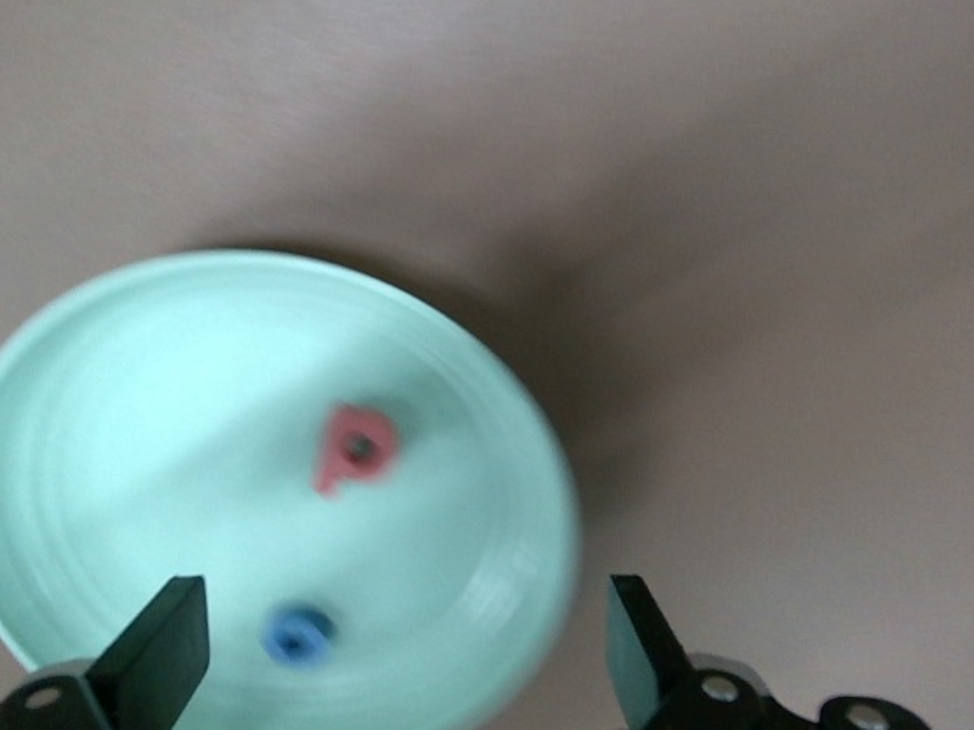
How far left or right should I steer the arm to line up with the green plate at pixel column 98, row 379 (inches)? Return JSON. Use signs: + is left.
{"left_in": 4.0}
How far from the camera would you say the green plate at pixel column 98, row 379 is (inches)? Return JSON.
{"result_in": 8.4}
